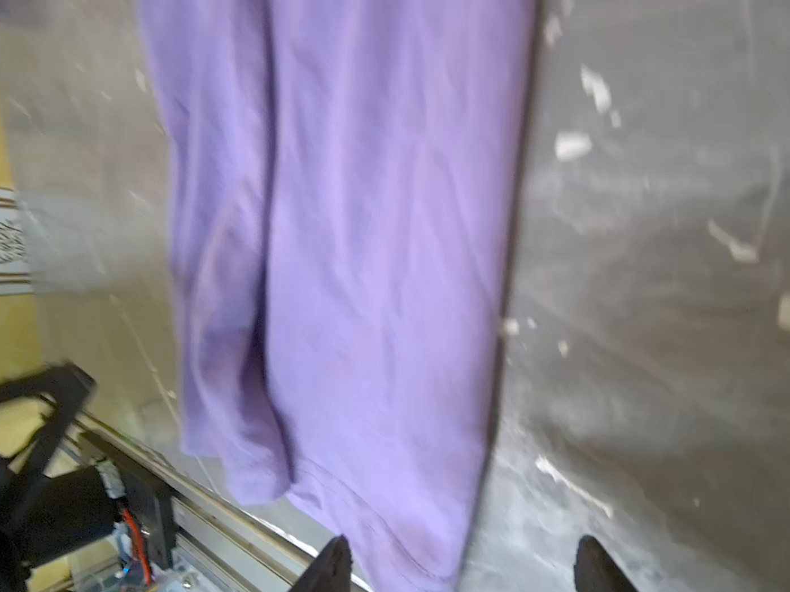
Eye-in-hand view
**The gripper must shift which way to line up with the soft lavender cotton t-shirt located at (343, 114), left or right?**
Left

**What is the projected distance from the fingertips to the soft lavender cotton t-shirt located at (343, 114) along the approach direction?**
Roughly 9.3 centimeters

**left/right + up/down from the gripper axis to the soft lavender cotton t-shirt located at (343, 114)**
Left 3.9 centimeters / up 9.5 centimeters

